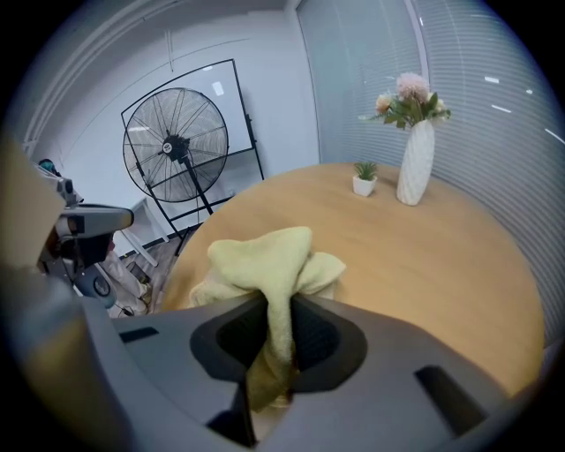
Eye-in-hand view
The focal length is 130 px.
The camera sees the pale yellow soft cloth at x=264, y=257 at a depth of 122 mm.
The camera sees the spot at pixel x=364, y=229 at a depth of 230 mm.
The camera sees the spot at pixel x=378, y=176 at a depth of 422 mm.
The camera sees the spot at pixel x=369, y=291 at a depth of 145 mm.
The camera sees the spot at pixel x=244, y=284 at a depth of 114 mm.
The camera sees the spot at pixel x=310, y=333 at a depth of 75 mm.
